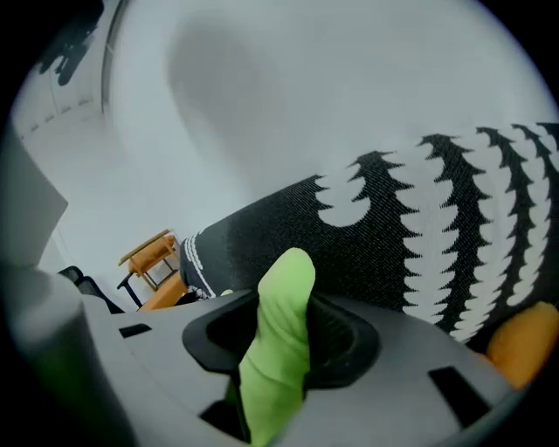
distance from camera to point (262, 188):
21 cm
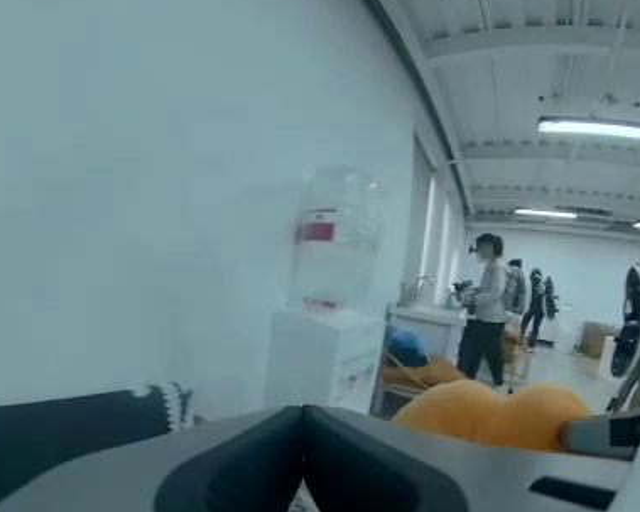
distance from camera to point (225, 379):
72 cm
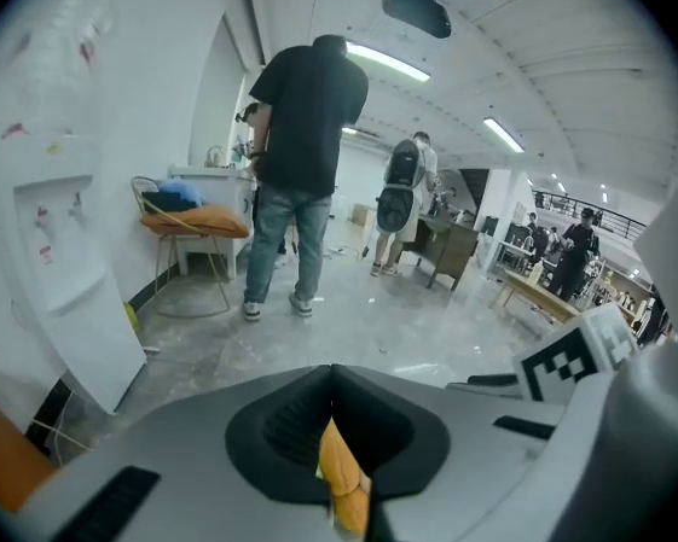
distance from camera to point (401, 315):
139 cm
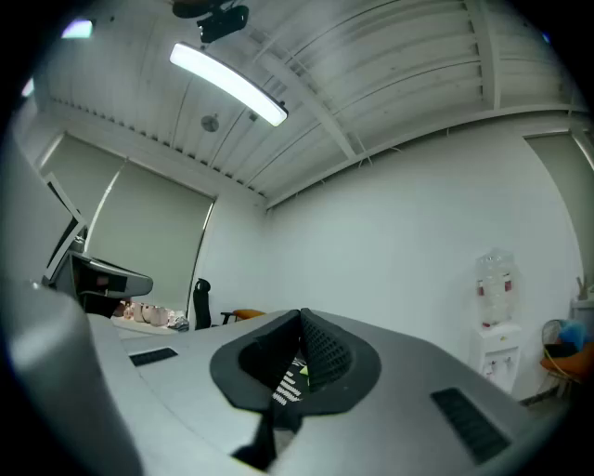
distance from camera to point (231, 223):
226 cm
